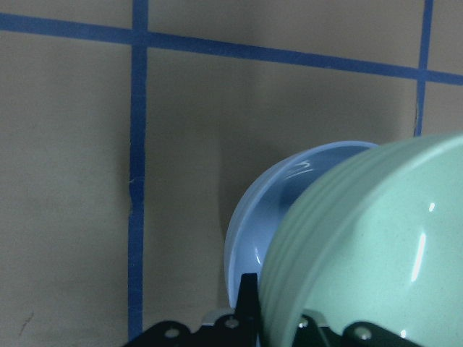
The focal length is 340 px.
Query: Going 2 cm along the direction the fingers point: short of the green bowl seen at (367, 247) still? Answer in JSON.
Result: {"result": false}
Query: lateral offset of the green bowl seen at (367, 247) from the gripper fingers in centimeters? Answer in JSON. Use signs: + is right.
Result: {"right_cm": 5.3}
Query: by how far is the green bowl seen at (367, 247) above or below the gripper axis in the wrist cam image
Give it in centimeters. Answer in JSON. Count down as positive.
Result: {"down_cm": -2.1}
